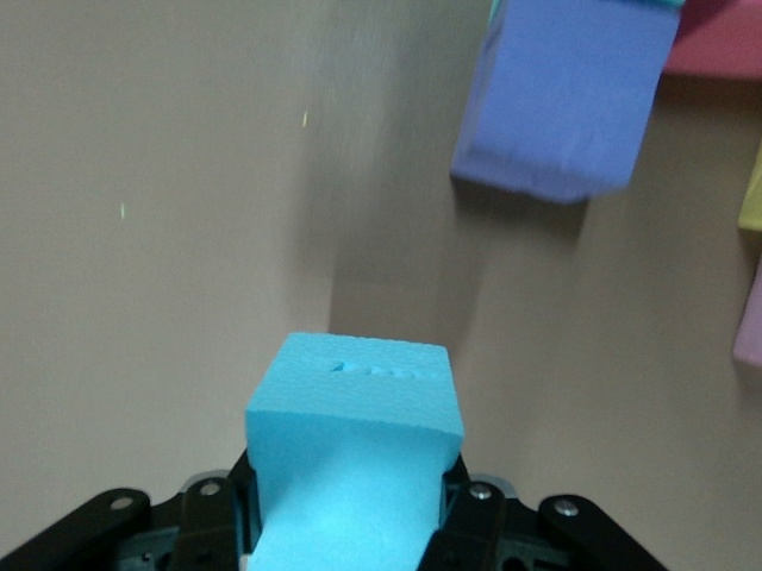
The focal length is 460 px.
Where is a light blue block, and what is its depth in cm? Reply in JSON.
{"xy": [355, 425], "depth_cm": 11.7}
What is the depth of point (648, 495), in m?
0.24
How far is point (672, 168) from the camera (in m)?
0.22
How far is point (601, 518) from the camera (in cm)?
10.5
